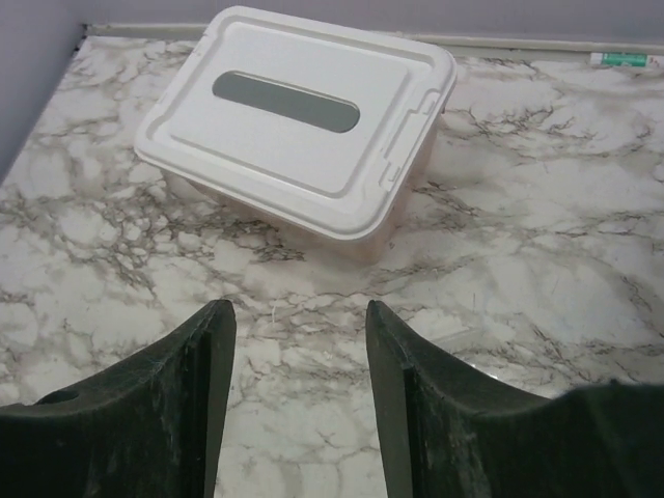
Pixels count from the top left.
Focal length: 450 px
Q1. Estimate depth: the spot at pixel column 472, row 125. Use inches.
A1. 22 inches

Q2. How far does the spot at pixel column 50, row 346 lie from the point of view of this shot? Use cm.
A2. 58 centimeters

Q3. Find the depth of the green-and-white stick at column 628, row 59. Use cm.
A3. 55 centimeters

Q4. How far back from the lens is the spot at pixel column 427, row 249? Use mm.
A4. 518 millimeters

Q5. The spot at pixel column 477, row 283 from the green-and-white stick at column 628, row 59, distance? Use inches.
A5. 13 inches

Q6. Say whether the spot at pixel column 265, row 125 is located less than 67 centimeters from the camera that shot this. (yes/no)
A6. yes

